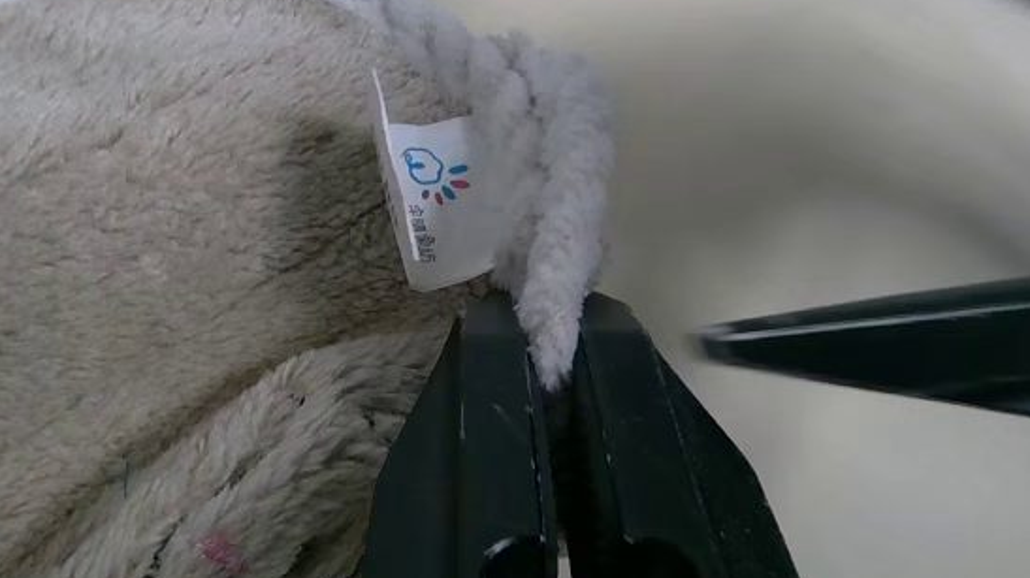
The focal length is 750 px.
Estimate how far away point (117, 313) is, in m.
0.106
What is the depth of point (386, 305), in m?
0.111
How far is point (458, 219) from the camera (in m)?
0.103
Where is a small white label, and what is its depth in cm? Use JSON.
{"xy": [443, 223], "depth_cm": 10.3}
